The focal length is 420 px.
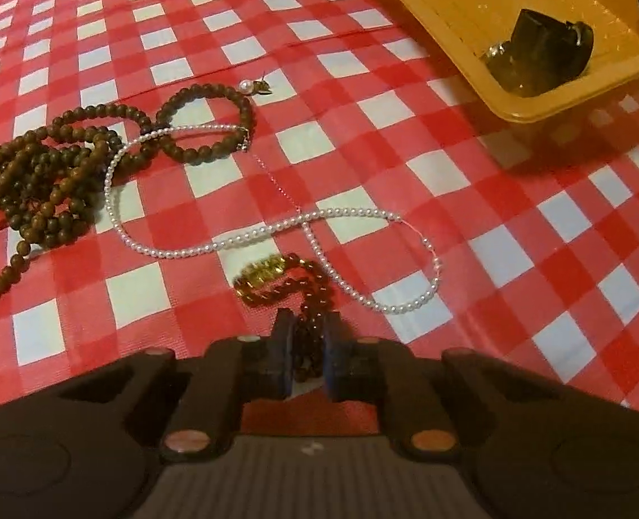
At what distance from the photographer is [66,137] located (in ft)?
0.700

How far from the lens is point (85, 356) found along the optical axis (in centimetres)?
15.5

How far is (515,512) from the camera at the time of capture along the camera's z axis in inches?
1.75

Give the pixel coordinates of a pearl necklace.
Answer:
(188, 250)

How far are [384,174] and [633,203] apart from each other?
0.536 ft

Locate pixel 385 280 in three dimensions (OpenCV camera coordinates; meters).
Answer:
(0.029, 0.009, 0.181)

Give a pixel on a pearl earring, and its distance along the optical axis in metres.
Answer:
(255,87), 0.243 metres

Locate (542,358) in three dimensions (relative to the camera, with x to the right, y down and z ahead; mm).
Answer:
(97, 45, 162)

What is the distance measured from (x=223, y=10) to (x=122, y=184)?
0.193m

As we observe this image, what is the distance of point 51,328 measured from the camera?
15.9 centimetres

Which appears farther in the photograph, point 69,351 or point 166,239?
point 166,239

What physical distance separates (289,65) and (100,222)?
0.517ft

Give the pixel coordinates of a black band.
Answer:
[542,48]

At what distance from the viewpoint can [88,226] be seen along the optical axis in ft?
0.613

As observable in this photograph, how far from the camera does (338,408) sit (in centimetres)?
15.2

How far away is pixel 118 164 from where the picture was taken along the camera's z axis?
0.663ft

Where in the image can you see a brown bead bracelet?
(205, 122)

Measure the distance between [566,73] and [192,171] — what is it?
22.8 cm

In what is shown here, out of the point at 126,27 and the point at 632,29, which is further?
the point at 126,27

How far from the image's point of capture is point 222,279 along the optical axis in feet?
0.585

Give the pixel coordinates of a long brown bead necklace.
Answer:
[30,177]

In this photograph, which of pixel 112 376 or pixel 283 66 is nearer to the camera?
pixel 112 376

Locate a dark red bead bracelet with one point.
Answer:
[278, 293]
